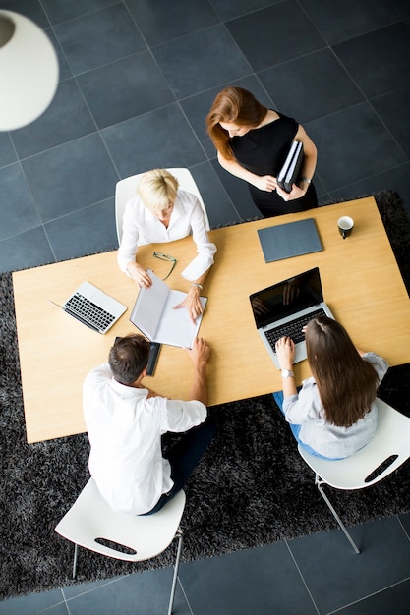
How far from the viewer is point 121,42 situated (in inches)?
165

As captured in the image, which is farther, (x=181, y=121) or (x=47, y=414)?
(x=181, y=121)

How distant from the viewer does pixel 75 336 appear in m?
2.47

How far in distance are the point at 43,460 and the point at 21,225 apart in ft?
4.96

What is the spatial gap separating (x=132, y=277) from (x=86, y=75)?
225 cm

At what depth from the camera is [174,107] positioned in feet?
12.9

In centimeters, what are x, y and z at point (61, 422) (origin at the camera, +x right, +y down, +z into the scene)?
(-58, 47, 233)

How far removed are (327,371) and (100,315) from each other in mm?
1007

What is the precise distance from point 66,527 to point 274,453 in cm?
121

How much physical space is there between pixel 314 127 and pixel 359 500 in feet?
7.76

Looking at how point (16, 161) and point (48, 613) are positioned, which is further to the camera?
point (16, 161)

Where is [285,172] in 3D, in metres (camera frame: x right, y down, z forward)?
(0.36, -0.61, 2.57)

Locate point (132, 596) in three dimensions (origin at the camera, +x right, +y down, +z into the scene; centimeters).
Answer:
(-36, 144, 284)

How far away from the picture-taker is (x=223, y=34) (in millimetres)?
4141

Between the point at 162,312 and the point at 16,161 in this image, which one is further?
the point at 16,161

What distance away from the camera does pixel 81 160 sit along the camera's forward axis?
3830 millimetres

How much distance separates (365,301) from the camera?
8.05 ft

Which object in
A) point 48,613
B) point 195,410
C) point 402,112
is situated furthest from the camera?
point 402,112

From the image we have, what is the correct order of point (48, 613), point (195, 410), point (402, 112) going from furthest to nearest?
point (402, 112)
point (48, 613)
point (195, 410)

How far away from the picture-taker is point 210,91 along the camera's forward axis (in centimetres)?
397

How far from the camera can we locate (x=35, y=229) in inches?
144

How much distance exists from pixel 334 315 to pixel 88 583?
1805 mm

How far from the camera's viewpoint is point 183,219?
2512mm
